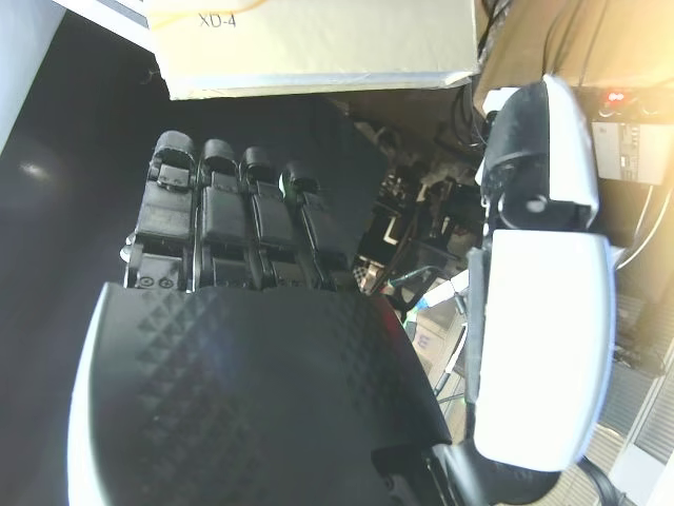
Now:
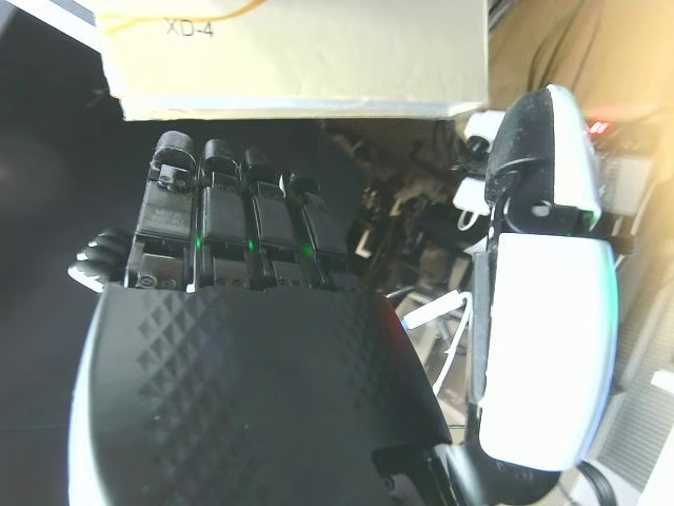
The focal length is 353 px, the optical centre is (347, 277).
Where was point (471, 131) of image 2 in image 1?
[489, 106]
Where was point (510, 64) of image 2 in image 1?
[526, 39]
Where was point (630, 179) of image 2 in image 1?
[652, 147]
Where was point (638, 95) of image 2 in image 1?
[656, 60]
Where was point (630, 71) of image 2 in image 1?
[647, 36]
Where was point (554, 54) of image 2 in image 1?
[569, 25]
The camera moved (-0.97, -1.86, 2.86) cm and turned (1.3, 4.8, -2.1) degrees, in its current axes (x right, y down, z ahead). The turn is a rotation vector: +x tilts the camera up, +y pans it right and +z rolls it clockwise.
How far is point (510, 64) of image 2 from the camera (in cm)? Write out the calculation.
Match in image 1: (526, 39)
Lens distortion: too large to triangulate
Depth by eye ≈ 64.6 cm
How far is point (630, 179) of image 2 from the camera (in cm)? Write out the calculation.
Match in image 1: (652, 147)
Lens distortion: too large to triangulate
Depth by eye ≈ 50.7 cm
